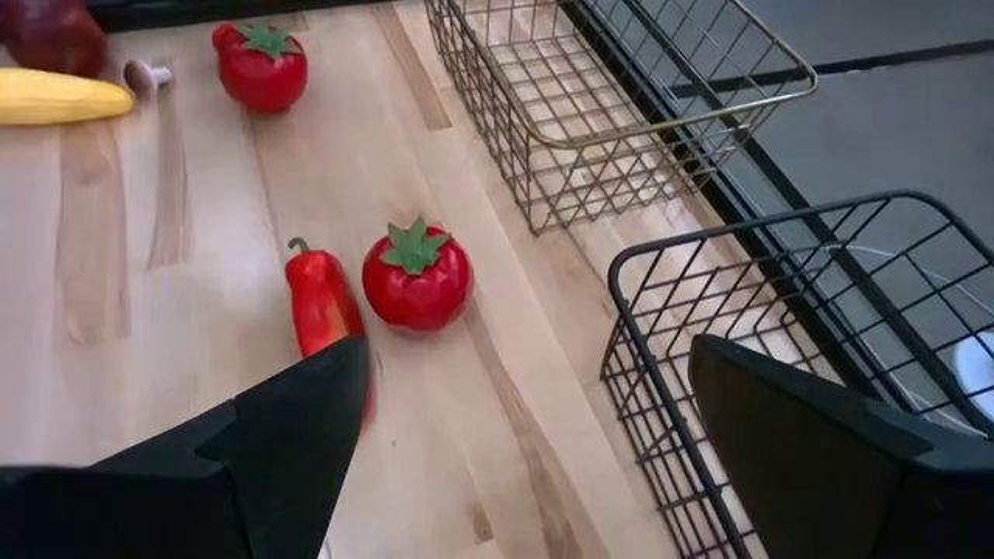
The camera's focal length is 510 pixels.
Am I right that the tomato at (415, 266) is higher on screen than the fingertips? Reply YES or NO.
YES.

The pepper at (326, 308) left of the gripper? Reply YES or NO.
YES.

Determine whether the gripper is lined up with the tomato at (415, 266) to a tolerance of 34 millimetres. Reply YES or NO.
NO.

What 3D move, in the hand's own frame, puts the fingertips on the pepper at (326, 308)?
Left: 113 millimetres, down: 72 millimetres, forward: 188 millimetres.

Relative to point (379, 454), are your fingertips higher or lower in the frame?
Higher.

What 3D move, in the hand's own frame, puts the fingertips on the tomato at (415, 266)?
Left: 57 millimetres, down: 44 millimetres, forward: 184 millimetres.

